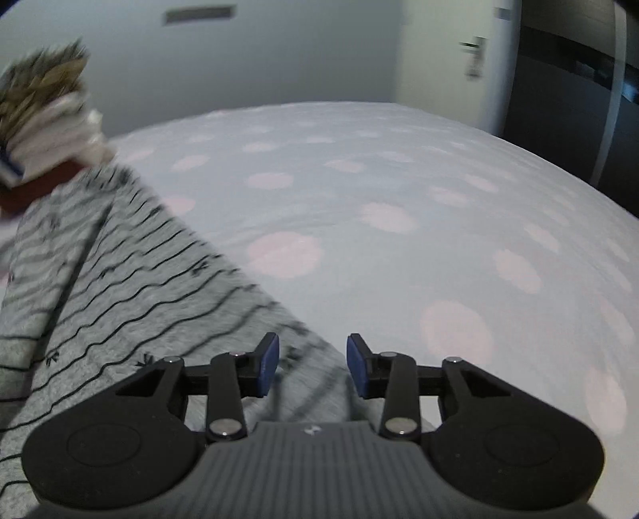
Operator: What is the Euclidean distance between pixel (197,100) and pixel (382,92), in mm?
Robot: 1434
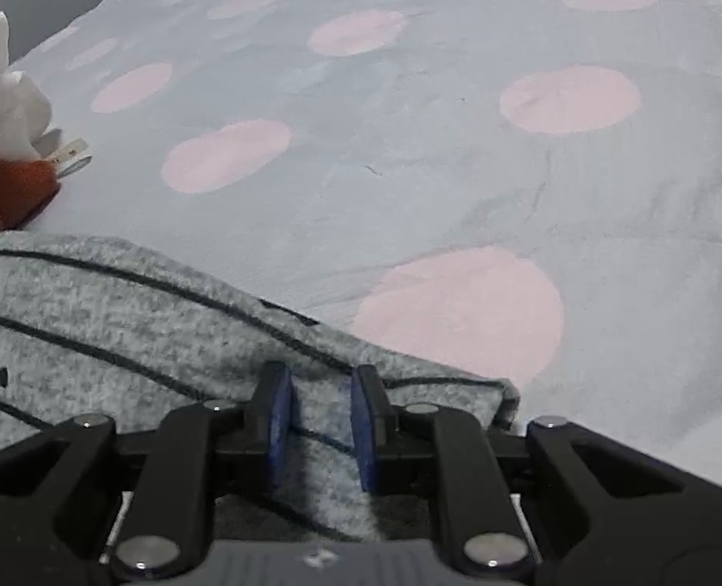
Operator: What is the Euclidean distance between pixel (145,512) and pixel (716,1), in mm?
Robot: 442
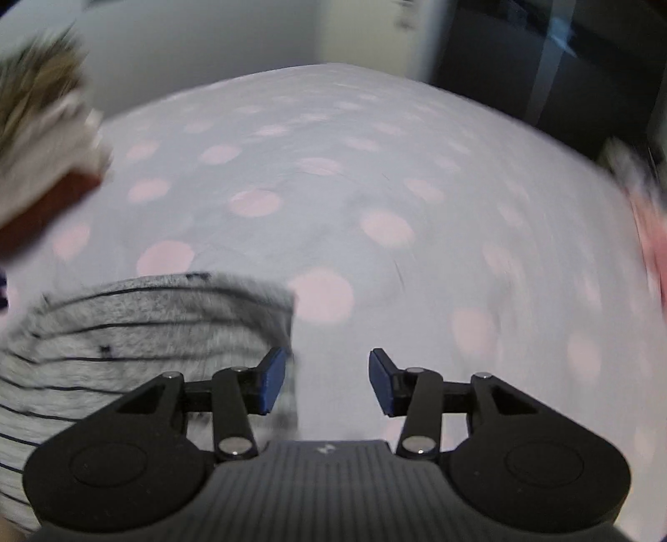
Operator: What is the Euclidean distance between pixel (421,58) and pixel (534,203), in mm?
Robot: 1768
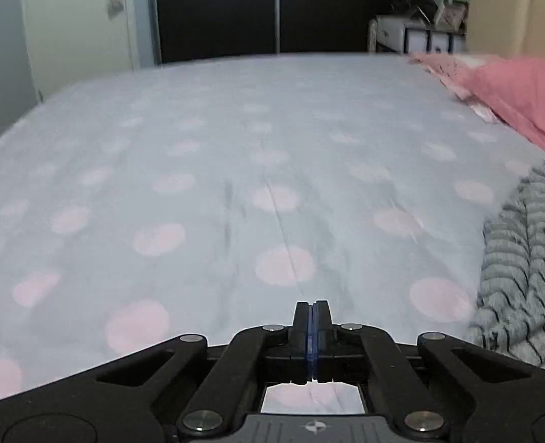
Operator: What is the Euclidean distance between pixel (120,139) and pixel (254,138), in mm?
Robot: 306
